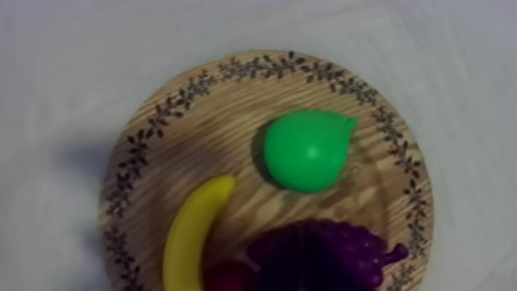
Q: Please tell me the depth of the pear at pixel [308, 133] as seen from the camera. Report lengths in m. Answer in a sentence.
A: Looking through the camera, the pear at pixel [308, 133] is about 0.283 meters away.
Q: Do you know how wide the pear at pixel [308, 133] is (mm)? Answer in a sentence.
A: The true width of the pear at pixel [308, 133] is 70 millimeters.
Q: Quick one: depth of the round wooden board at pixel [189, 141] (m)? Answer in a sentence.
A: The depth of the round wooden board at pixel [189, 141] is 0.315 meters.
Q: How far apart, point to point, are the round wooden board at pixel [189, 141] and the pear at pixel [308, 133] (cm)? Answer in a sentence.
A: The straight-line distance between the round wooden board at pixel [189, 141] and the pear at pixel [308, 133] is 11.2 centimeters.
